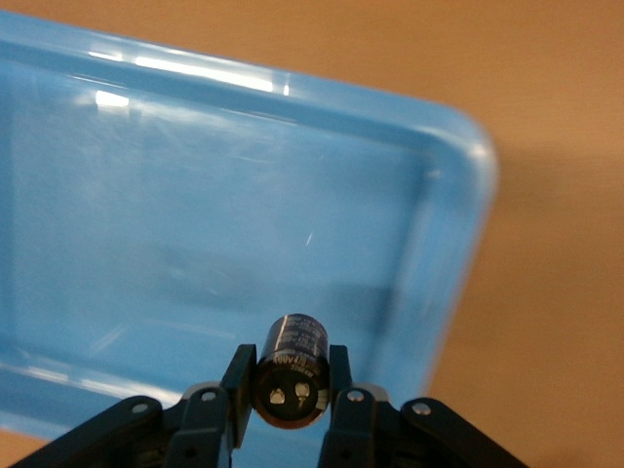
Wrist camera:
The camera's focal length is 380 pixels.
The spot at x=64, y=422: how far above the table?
0.03m.
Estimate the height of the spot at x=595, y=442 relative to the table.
0.00m.
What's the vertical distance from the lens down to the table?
0.23m.
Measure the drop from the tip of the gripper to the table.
0.09m.
